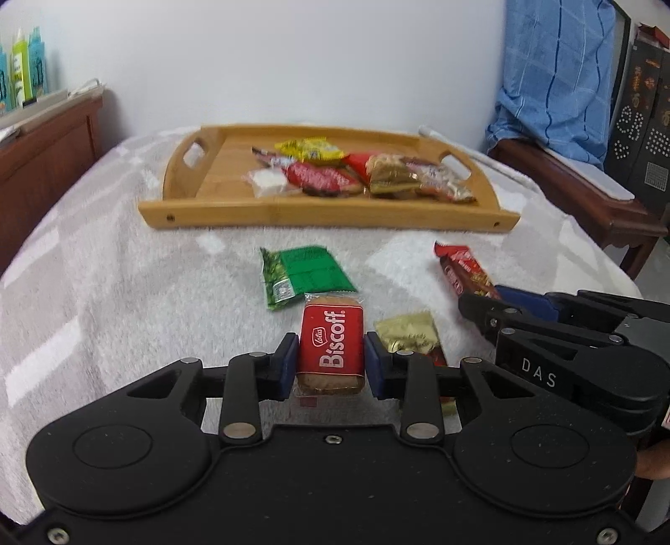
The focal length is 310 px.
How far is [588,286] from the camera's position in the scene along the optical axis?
27.6 cm

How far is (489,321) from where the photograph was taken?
16.6 cm

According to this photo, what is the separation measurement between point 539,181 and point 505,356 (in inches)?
23.83

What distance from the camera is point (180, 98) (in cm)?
55.9

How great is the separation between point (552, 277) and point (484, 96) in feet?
2.050

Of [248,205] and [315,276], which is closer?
[315,276]

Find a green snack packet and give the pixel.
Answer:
(302,275)

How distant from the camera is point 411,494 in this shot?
4.3 centimetres

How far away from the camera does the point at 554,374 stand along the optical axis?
9.2 cm

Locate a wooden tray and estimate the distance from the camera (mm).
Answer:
[327,216], 268 mm

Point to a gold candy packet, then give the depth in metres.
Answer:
(408,333), 0.203 metres

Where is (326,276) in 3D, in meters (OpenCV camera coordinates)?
(-0.005, 0.008, 0.211)

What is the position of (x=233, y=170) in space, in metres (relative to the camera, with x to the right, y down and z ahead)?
(-0.116, -0.109, 0.337)

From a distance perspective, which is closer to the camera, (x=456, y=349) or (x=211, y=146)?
(x=456, y=349)

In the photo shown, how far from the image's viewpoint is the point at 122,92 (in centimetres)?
50.4

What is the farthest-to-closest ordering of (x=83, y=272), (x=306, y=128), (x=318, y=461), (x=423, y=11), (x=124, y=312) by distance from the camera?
(x=423, y=11), (x=306, y=128), (x=83, y=272), (x=124, y=312), (x=318, y=461)

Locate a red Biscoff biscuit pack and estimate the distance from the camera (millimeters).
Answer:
[332,344], 140 millimeters

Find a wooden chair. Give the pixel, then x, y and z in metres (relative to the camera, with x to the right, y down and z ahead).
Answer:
(586, 201), at (0.479, -0.119, 0.438)

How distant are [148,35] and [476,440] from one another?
77.6 centimetres

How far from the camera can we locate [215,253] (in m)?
0.240

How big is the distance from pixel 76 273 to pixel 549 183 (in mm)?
769

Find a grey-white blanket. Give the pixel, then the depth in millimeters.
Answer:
(126,294), 199 millimeters

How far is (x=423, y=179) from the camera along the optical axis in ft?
1.054
